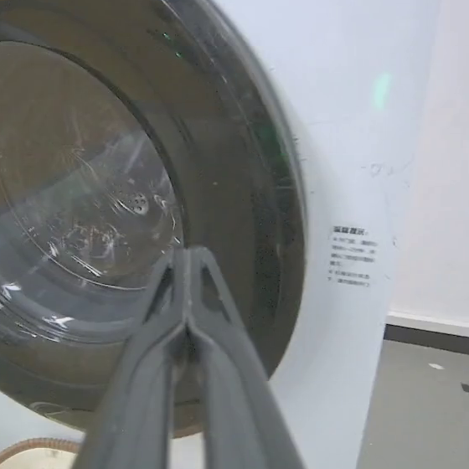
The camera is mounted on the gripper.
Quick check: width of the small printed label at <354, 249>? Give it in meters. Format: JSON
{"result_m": 0.030}
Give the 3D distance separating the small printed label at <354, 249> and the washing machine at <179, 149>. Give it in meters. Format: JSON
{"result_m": 0.142}
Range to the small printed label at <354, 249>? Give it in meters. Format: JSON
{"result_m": 0.290}
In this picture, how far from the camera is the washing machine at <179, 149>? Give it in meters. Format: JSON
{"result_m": 0.268}
